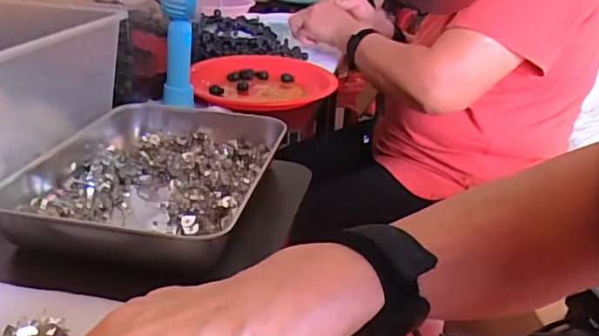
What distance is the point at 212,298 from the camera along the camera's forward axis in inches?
8.91

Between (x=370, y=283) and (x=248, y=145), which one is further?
(x=248, y=145)

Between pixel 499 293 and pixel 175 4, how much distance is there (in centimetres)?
50.7

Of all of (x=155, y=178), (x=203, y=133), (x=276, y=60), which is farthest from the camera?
(x=276, y=60)

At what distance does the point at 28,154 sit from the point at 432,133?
25.10 inches

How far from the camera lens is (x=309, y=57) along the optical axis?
0.952 m

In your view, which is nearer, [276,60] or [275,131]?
[275,131]

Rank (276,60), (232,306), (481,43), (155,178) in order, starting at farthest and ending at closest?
(276,60), (481,43), (155,178), (232,306)

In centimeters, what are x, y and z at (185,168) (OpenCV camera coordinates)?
(-11.6, 0.0, 53.4)

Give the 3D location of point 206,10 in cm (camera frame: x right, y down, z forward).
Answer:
(-21.1, -35.6, 118.5)

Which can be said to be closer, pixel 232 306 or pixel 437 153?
pixel 232 306

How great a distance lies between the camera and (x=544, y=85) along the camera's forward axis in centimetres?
82.9

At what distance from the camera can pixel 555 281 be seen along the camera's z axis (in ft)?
0.973

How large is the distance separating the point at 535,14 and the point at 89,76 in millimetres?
620

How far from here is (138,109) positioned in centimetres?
57.7

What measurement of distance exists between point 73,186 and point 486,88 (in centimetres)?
59.4

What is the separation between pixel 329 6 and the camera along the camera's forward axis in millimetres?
987

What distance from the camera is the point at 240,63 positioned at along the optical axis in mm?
841

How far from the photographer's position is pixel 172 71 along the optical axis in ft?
2.257

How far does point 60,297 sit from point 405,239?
23.3 centimetres

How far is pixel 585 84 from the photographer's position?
34.73 inches

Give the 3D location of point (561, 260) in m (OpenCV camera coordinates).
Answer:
(0.144, 0.051, 0.290)

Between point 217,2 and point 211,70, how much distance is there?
1.626ft
